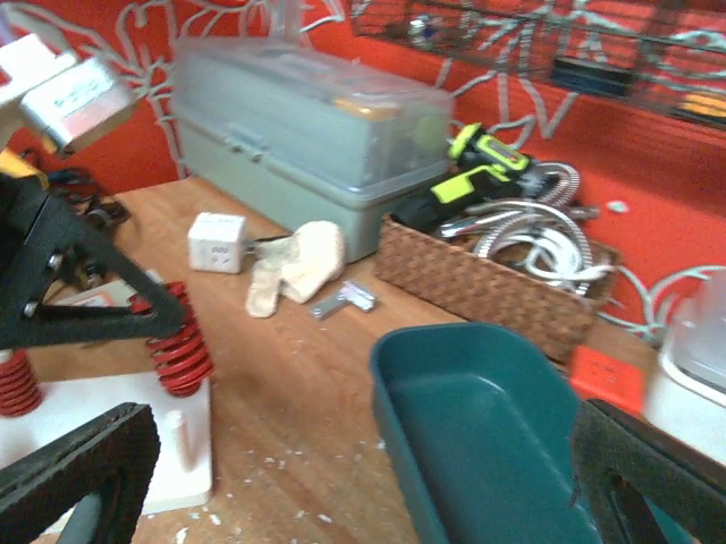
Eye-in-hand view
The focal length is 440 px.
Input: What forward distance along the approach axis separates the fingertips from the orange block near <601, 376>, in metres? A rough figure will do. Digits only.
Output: 0.24
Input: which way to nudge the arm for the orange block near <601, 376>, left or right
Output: right
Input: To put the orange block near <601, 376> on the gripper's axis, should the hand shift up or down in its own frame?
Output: down
